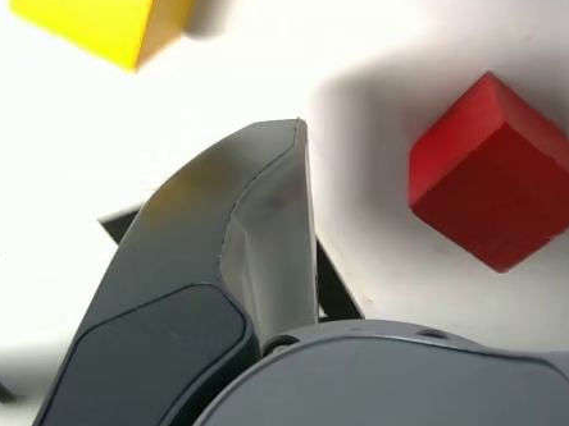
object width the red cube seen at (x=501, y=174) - 5 centimetres
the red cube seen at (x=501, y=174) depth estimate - 14 centimetres
